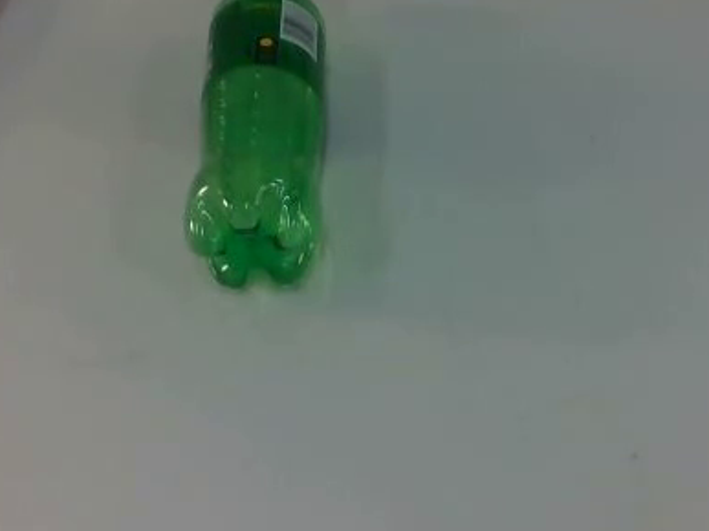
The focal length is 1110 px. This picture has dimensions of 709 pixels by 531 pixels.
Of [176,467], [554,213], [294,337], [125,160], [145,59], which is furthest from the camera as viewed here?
[145,59]

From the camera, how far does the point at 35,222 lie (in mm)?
561

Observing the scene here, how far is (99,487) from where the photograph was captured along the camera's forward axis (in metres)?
0.451

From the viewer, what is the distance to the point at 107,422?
474mm

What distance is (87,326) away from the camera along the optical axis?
51.2cm

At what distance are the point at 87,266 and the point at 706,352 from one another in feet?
0.946

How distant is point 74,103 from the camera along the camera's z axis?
625 mm

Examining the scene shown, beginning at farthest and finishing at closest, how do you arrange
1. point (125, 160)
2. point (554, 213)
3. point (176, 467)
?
point (125, 160) → point (554, 213) → point (176, 467)

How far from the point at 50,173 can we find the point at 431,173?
7.73 inches

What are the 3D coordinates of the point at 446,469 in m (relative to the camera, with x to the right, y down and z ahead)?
(0.037, 0.083, 0.448)

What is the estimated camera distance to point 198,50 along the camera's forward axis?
25.70 inches

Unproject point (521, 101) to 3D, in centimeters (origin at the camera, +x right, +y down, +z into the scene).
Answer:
(9.0, -8.9, 60.9)

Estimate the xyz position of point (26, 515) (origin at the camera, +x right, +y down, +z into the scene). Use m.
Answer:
(-0.130, 0.100, 0.445)

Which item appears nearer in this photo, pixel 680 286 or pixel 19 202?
pixel 680 286

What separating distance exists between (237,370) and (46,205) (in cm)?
15.0

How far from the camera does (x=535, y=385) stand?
1.561 ft

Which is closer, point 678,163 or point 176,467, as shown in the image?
point 176,467

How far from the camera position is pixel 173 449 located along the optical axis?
1.517 ft

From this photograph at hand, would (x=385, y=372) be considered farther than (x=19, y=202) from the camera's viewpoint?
No

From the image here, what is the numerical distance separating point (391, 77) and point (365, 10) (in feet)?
0.222

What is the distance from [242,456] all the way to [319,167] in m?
0.160

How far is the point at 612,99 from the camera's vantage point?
23.88 inches

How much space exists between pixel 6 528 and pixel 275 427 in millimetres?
113
